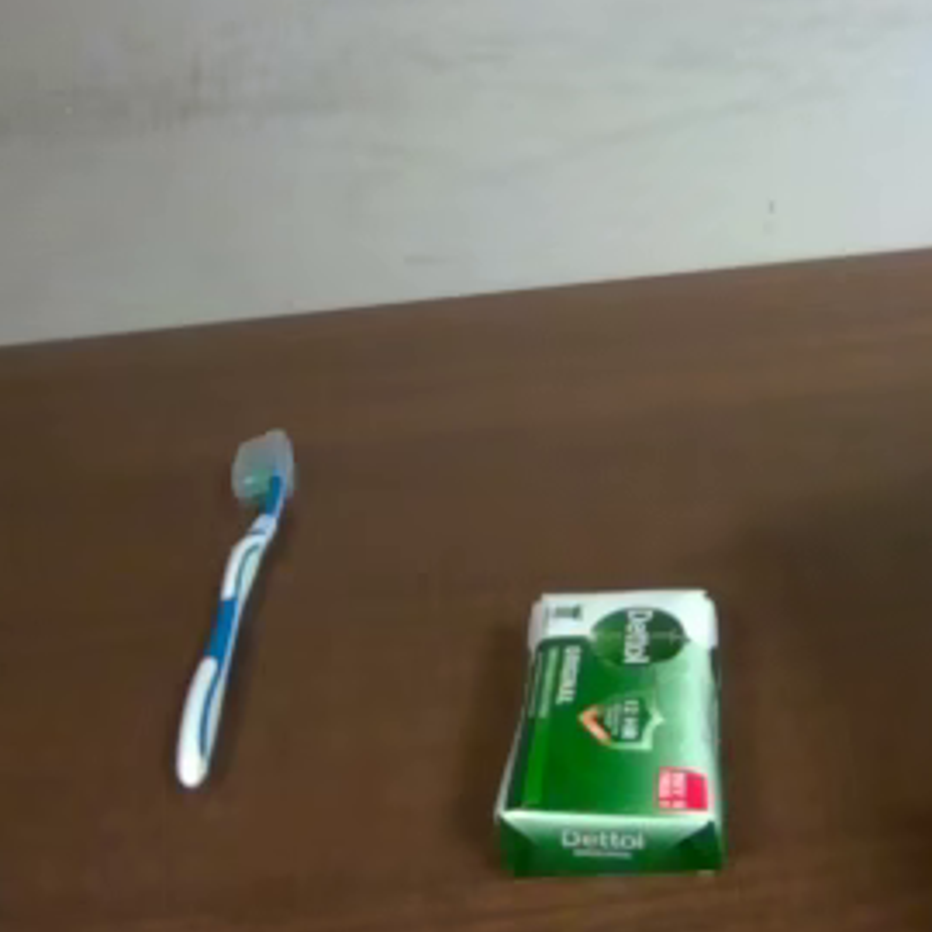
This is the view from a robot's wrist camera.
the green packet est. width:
53 mm
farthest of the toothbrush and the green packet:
the toothbrush
